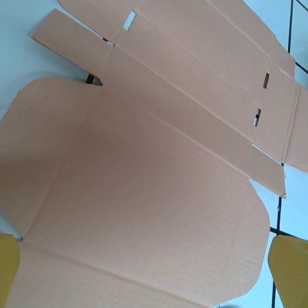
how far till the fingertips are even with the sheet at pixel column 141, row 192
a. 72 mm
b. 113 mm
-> a. 72 mm
